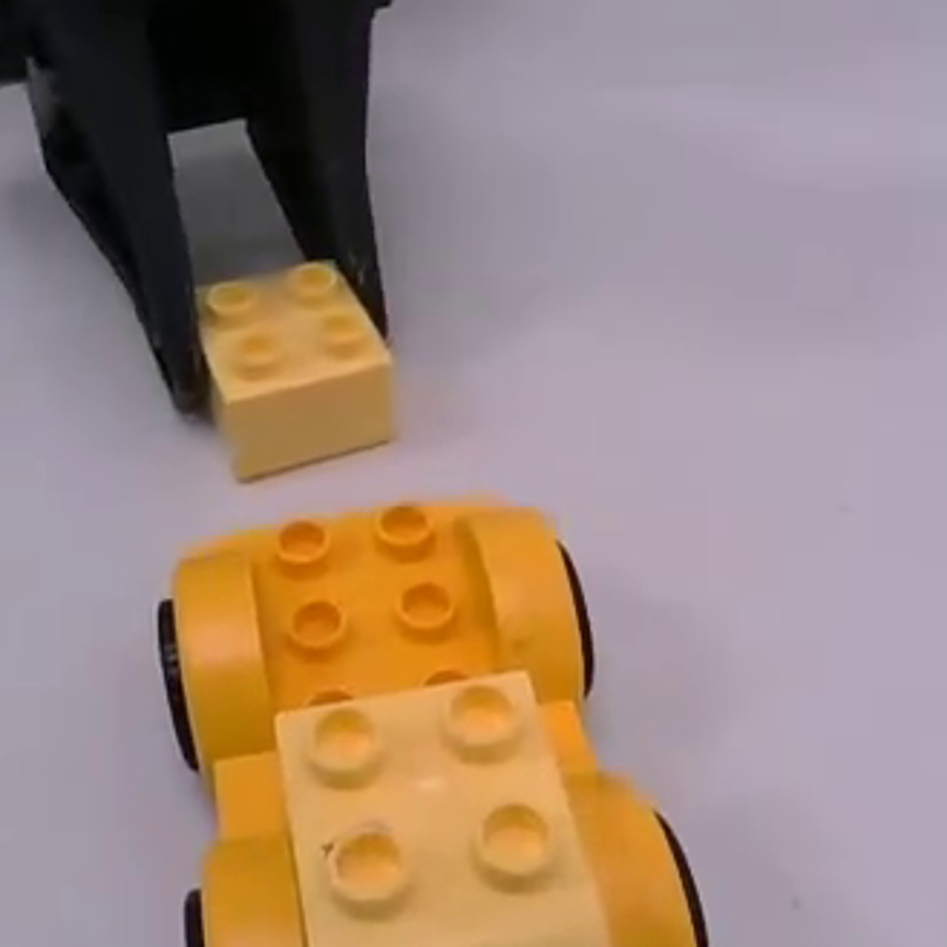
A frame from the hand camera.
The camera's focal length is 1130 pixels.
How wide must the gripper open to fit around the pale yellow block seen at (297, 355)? 3.3 cm
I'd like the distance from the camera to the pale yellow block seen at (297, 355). 20.7 cm
